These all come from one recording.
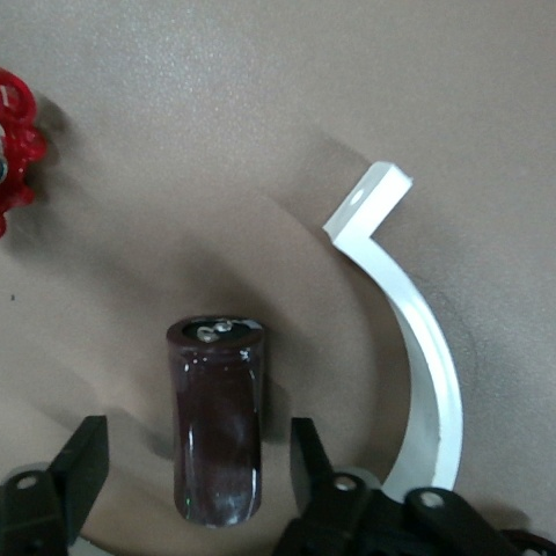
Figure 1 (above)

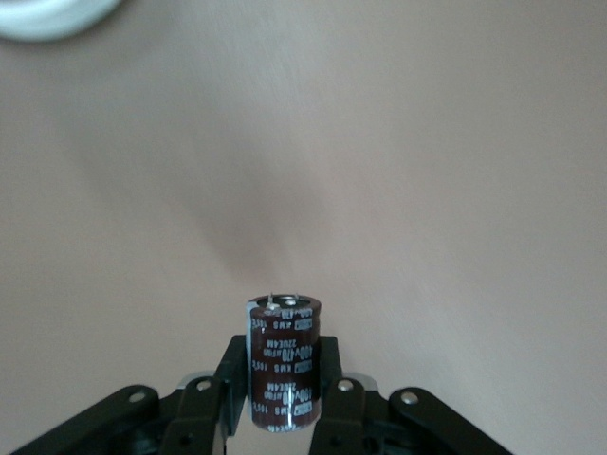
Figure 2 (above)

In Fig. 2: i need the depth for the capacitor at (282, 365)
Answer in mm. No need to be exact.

The camera sees the capacitor at (282, 365) at a depth of 131 mm.

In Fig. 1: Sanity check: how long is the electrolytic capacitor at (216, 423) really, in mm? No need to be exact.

The object referred to as the electrolytic capacitor at (216, 423) is roughly 64 mm long.

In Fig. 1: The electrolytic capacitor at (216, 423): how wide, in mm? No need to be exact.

The breadth of the electrolytic capacitor at (216, 423) is about 26 mm.

